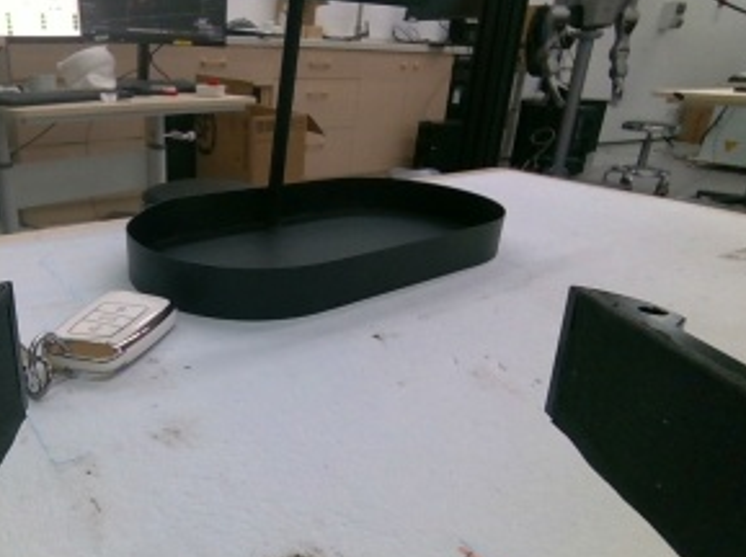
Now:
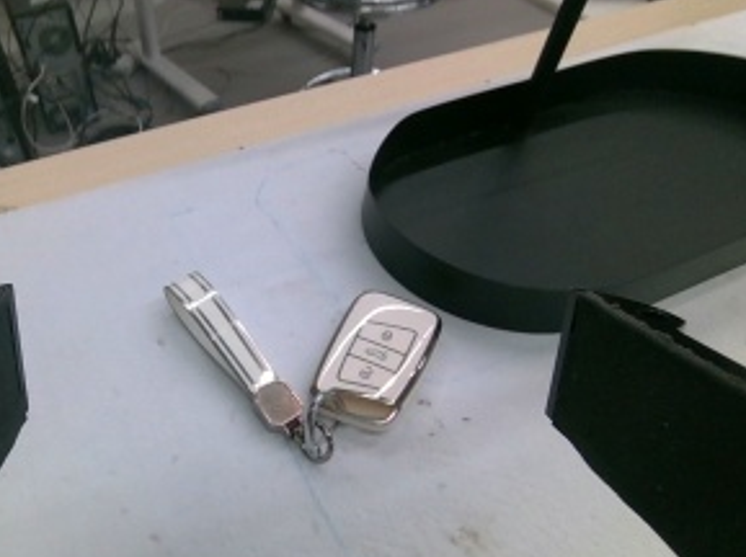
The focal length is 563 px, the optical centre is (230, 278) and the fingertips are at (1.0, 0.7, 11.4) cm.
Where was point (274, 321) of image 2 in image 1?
[31, 322]
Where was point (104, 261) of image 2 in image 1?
out of view
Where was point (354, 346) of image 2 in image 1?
[90, 315]
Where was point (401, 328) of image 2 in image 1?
[134, 305]
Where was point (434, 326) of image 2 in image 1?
[166, 306]
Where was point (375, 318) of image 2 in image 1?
[113, 300]
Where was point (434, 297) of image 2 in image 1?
[176, 300]
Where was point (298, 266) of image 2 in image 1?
[64, 295]
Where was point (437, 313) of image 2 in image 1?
[175, 306]
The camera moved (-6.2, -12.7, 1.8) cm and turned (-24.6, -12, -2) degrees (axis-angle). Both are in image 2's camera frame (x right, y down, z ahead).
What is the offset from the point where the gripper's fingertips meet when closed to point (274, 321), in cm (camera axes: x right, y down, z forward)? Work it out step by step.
Match in image 1: (31, 322)
Lens distortion: small
Corrected for the turn = (31, 322) rotated by (24.6, 12, 2) degrees = (153, 70)
Shift in y = 70 - 321 = -251 px
Pixels from centre = 70 - 278 = -208 px
Depth = (focal length * move down - pixels from centre * move ahead) / shift = (563 * (-12.7) - (-208) * 1.8) / (-251) = (-7150.1 - (-374.4)) / (-251) = -6775.7 / (-251) = 27.0 cm
Right of the camera = (x - centre x) * depth / focal length = (274 - 230) * 27.0 / 563 = 2.1 cm
Down from the camera = (y - centre y) * depth / focal length = (321 - 278) * 27.0 / 563 = 2.1 cm
Offset = (right, down, depth) - fingertips = (2.1, 2.1, 27.0) - (1.0, 0.7, 11.4) = (1.1, 1.4, 15.6) cm
Is that point where the fingertips would close? no
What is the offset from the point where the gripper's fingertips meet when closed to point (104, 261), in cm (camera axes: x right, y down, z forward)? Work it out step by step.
Match in image 1: out of view, so can't triangulate
Estimated depth: about 30.8 cm
Right of the camera = (x - centre x) * depth / focal length = (104 - 230) * 30.8 / 563 = -6.9 cm
Down from the camera = (y - centre y) * depth / focal length = (261 - 278) * 30.8 / 563 = -0.9 cm
Offset = (right, down, depth) - fingertips = (-6.9, -0.9, 30.8) - (1.0, 0.7, 11.4) = (-7.9, -1.6, 19.4) cm
Is that point where the fingertips would close? no
